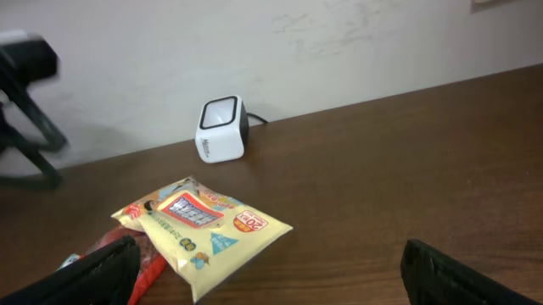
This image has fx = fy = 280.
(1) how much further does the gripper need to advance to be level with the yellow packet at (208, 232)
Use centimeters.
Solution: 16.8
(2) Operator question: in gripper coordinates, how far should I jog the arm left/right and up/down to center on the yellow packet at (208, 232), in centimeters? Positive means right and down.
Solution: -6.8, 13.7
